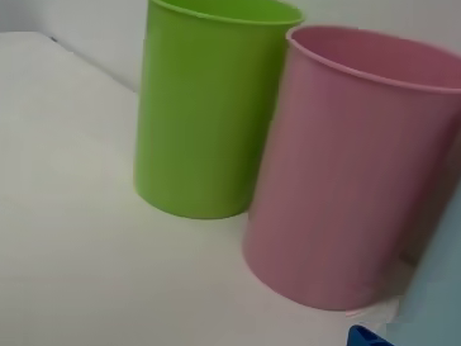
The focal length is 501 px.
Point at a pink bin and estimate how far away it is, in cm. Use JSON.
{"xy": [353, 162], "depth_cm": 38.3}
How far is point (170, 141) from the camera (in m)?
0.523
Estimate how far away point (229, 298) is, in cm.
46.3
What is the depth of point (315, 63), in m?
0.371
